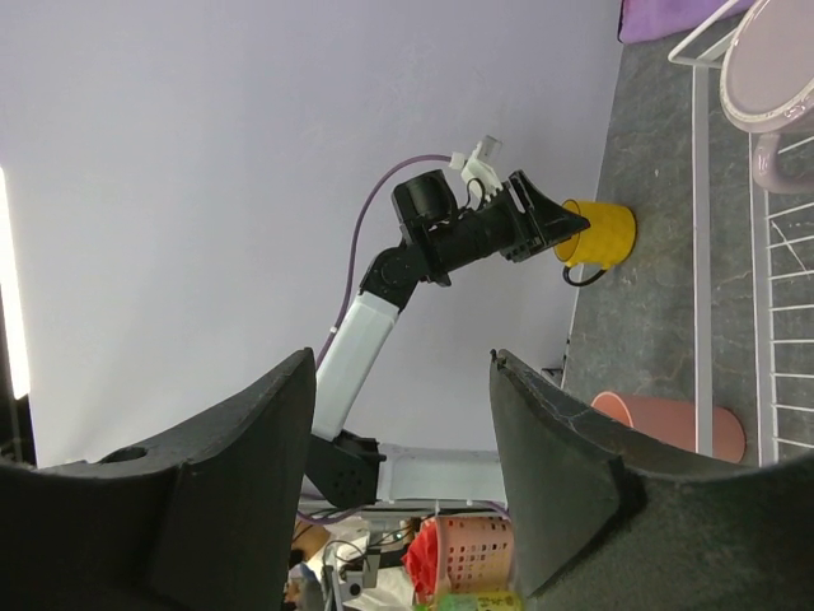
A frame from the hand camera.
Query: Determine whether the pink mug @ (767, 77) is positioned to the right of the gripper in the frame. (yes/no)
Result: Yes.
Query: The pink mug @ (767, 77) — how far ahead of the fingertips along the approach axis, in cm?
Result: That'd be 23.9 centimeters.
